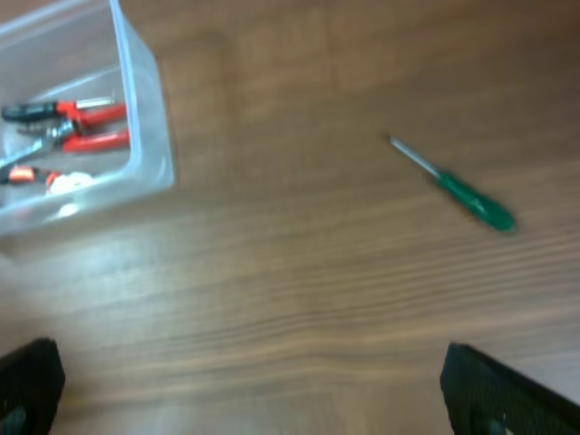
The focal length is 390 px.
Prompt: If a grasp were aimed at the exact centre of this view, on which side of the gripper would the container located at [68, 53] be, left or right?
Response: left

Prompt: Right or left: which direction should I push the container located at [68, 53] to widen its gap from the photo's centre line?
Response: left

